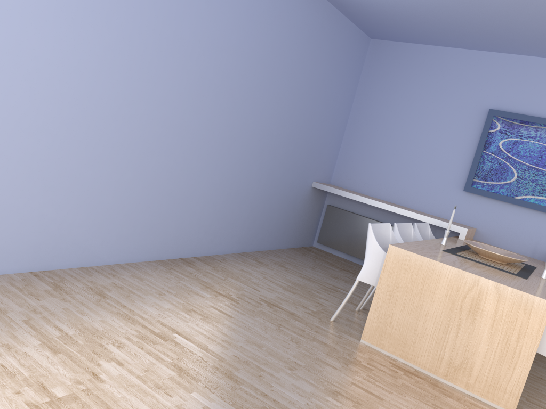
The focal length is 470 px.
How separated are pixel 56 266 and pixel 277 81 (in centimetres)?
257

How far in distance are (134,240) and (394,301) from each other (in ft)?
6.48

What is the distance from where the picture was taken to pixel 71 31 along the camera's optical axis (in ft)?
9.08

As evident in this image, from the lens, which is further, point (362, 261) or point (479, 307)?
point (362, 261)

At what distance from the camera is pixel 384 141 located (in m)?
5.68

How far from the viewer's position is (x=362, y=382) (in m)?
2.69

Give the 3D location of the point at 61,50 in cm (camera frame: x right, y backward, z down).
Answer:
(-123, -275, -89)

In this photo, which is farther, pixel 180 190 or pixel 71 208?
pixel 180 190

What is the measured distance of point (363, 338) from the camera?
10.8ft

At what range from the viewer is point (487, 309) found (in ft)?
9.39

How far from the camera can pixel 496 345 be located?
9.28ft

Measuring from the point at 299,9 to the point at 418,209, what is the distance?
8.39 ft

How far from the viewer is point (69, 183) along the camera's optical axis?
3.04 metres

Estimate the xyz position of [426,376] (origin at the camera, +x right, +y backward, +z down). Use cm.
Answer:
(98, -302, 110)

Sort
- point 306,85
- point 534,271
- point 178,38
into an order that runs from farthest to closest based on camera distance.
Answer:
point 306,85, point 534,271, point 178,38

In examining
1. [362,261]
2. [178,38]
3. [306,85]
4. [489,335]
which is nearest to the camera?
[489,335]

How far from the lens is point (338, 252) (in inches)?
235

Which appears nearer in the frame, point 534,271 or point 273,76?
point 534,271

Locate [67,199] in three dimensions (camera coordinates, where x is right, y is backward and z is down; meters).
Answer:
(-1.33, -3.06, -0.03)

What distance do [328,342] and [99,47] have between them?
2.39 metres

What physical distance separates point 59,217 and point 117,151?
1.91 ft

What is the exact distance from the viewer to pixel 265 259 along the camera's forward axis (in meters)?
4.85

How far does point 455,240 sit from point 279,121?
2.06 metres
